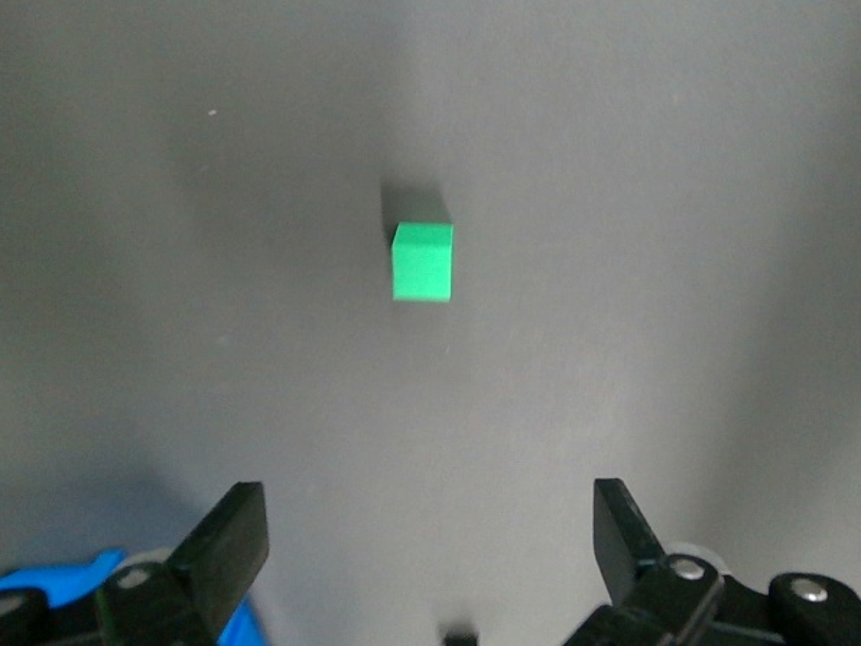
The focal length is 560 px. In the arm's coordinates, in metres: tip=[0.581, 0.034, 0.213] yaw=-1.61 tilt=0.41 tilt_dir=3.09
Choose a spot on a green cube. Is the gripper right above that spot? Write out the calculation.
Green cube: pixel (423, 262)
Going straight down, the gripper lands at: (448, 260)
Error right in the picture ~ -0.015 m
Error up in the picture ~ -0.001 m
Picture right, in the arm's axes = (cos(yaw), sin(yaw)) = (cos(-1.61), sin(-1.61)) = (-0.039, -0.999)
Picture up, in the arm's axes = (-sin(yaw), cos(yaw)) = (0.999, -0.039)
Move = error right * picture right + error up * picture up = -0.015 * (-0.039, -0.999) + (-0.001) * (0.999, -0.039) = (0.000, 0.015) m
Target = tip + move = (0.581, 0.034) + (0.000, 0.015) = (0.581, 0.049) m
Length of the move = sqrt(0.000**2 + 0.015**2) = 0.015 m
Lined up (within 0.02 m)? 0.015 < 0.02, so yes
